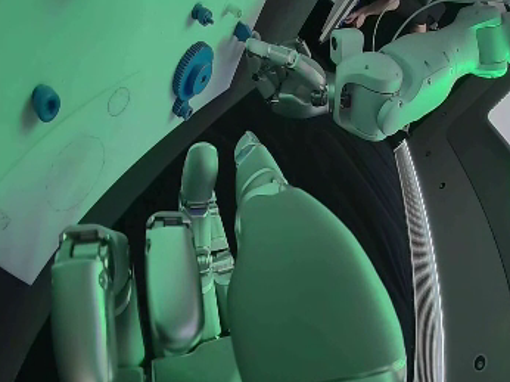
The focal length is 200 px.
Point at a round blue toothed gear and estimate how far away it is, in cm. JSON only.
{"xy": [192, 74], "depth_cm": 19.2}
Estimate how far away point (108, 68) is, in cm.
10.4
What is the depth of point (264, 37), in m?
0.342
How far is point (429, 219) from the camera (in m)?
1.447
